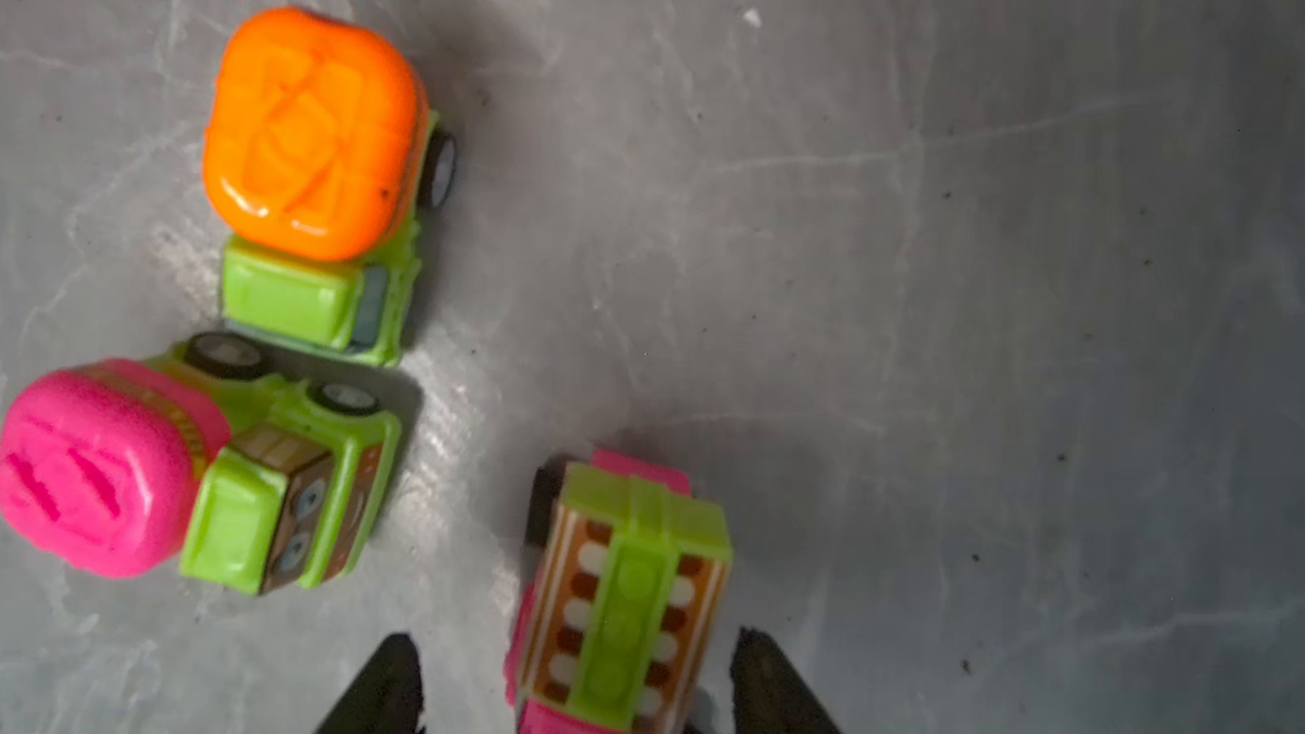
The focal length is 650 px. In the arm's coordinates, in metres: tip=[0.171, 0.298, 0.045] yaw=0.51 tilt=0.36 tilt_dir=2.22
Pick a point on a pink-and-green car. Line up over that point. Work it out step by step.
Pink-and-green car: at (619, 619)
Where the gripper would land: (568, 666)
Gap right in the picture ~ 0.007 m
Gap up in the picture ~ 0.009 m
Picture right, in the arm's axes = (cos(yaw), sin(yaw)) = (cos(0.51), sin(0.51)) = (0.873, 0.488)
Picture up, in the arm's axes = (-sin(yaw), cos(yaw)) = (-0.488, 0.873)
Move = gap right * picture right + gap up * picture up = 0.007 * (0.873, 0.488) + 0.009 * (-0.488, 0.873) = (0.002, 0.011) m
New position = tip + move = (0.171, 0.298) + (0.002, 0.011) = (0.173, 0.309) m
Length of the move = sqrt(0.002**2 + 0.011**2) = 0.011 m
Lined up before the move (within 0.02 m)? 0.011 < 0.02, so yes
